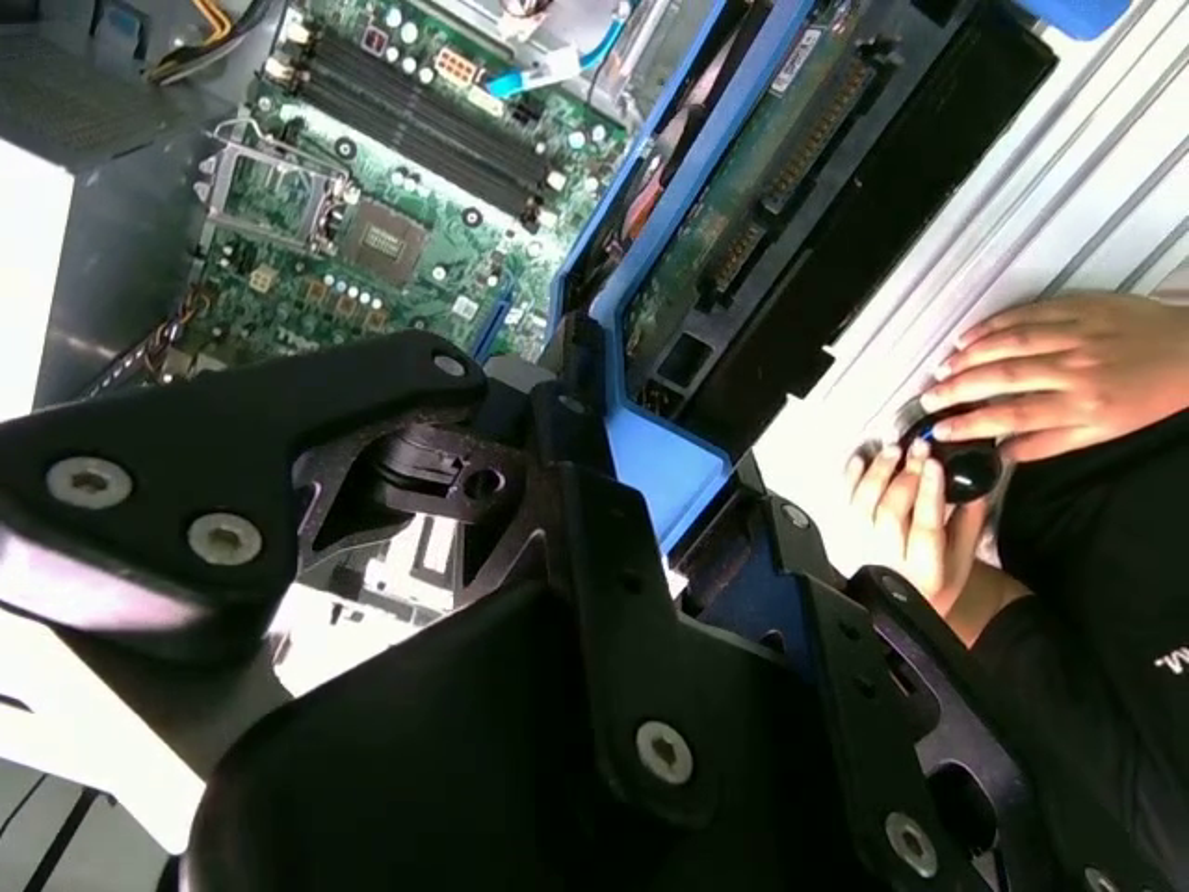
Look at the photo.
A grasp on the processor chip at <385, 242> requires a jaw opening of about 40mm.
